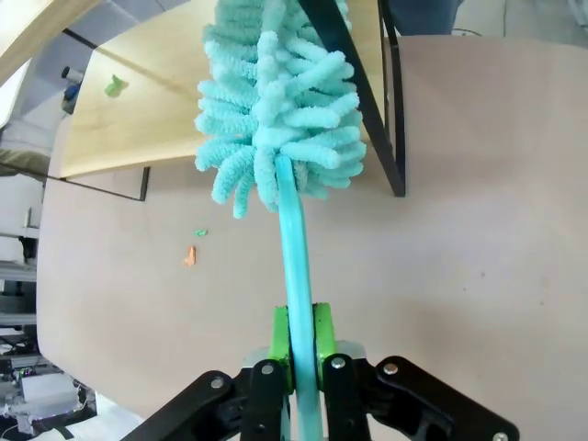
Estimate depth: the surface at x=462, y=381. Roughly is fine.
From the lens, the surface at x=462, y=381 is about 308 mm away.
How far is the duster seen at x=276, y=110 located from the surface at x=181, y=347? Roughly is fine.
From the duster seen at x=276, y=110 to the surface at x=181, y=347 it is 429 mm.
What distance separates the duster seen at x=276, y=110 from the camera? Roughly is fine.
Seen from the camera, the duster seen at x=276, y=110 lies at a depth of 116 mm.
